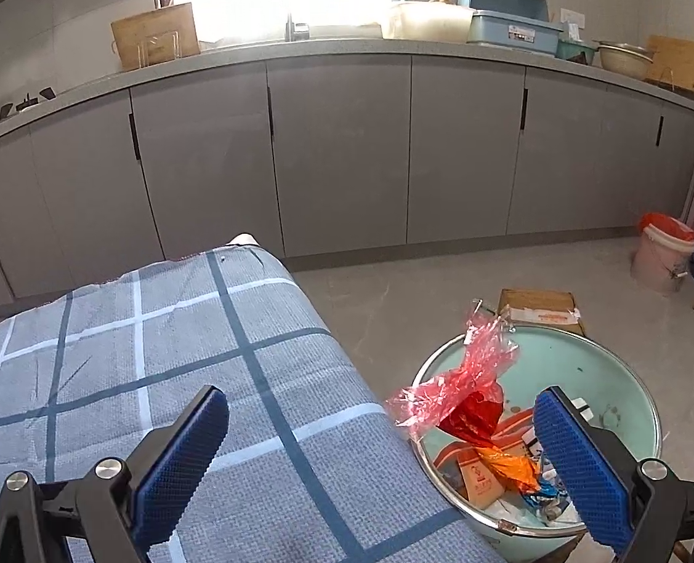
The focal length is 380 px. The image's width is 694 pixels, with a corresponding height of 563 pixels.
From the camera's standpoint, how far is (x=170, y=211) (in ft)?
3.669

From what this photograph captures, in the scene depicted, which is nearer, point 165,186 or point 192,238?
point 165,186

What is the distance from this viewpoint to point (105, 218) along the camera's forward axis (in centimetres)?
108.4

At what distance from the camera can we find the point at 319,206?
1.199 meters

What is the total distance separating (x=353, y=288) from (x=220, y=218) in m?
0.497

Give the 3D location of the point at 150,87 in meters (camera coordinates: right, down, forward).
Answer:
(-0.584, -0.561, 0.895)

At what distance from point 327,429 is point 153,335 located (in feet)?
0.697

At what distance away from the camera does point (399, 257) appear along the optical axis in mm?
1355

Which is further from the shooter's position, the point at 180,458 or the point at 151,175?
the point at 151,175

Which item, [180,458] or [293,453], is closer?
[180,458]

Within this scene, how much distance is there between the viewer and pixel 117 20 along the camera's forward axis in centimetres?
102.9

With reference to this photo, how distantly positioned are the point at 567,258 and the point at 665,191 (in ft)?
2.480

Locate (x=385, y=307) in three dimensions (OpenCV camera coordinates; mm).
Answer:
(120, 80, 1175)

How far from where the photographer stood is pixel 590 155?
121.3cm

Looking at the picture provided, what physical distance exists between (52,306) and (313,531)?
1.392ft

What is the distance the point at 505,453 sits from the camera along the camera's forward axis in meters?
0.304

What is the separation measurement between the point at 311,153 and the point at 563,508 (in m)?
1.071

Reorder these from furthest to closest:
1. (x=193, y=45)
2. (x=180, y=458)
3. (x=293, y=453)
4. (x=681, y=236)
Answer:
(x=193, y=45) → (x=681, y=236) → (x=293, y=453) → (x=180, y=458)

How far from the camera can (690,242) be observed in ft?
3.114

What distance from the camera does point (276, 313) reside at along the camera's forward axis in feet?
1.241

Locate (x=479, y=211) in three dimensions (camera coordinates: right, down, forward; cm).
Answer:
(47.3, -25.2, 129.3)

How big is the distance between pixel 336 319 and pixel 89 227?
91.5 cm

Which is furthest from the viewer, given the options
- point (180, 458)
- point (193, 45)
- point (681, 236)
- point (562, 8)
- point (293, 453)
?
point (562, 8)
